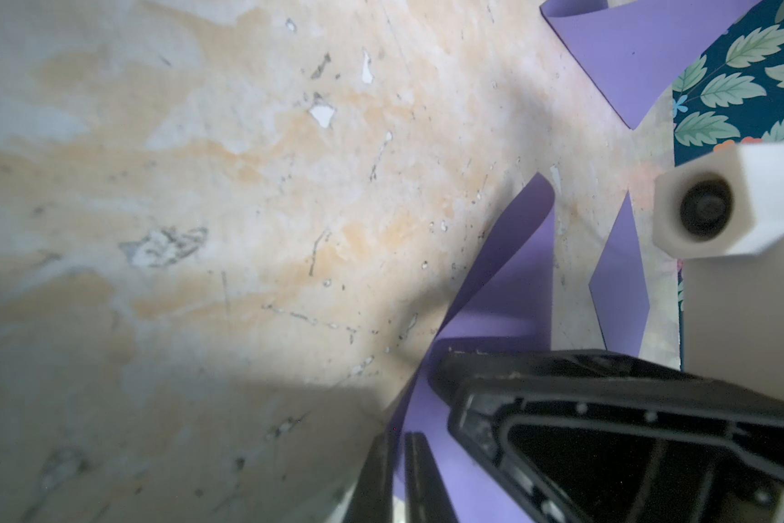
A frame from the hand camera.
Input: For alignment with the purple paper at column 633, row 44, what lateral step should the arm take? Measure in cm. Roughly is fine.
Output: 17 cm to the right
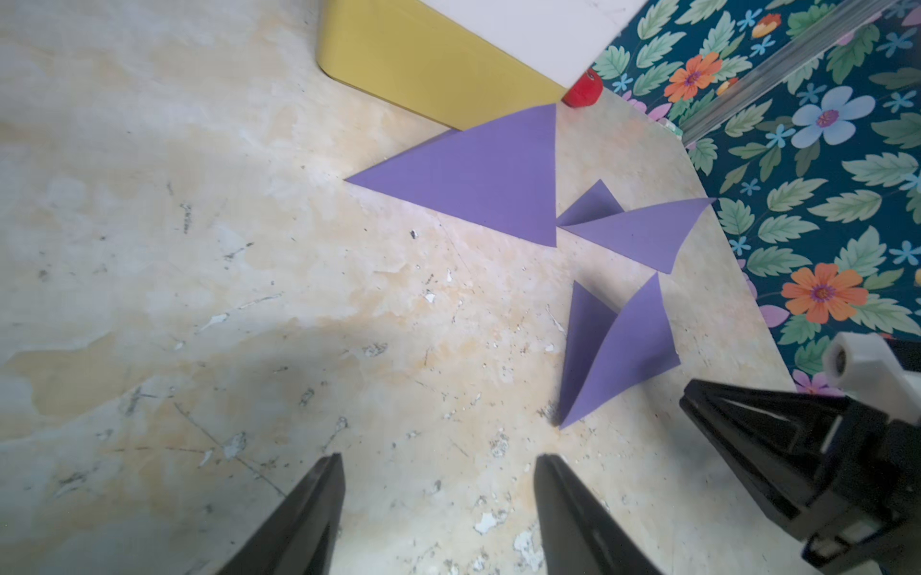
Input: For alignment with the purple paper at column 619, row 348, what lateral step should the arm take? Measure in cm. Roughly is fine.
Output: 14 cm to the right
